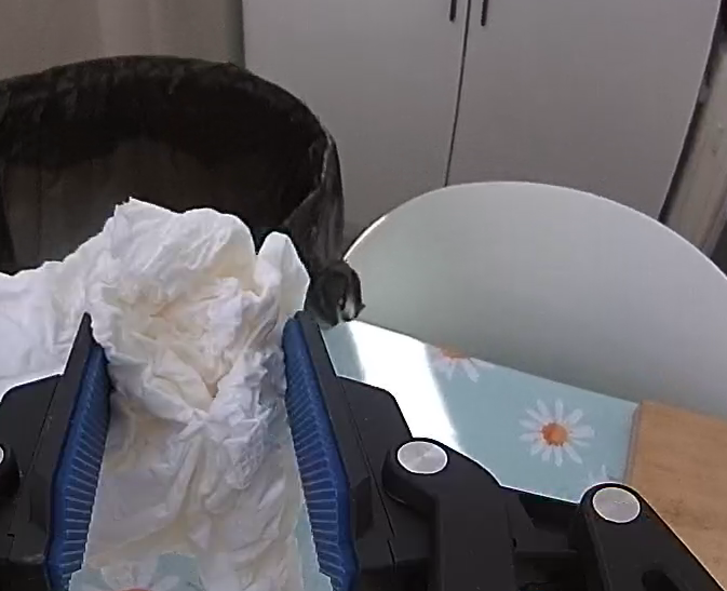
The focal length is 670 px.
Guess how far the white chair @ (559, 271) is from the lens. about 0.539 m
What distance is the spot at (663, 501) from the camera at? about 0.394 m
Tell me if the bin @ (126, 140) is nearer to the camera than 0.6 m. yes
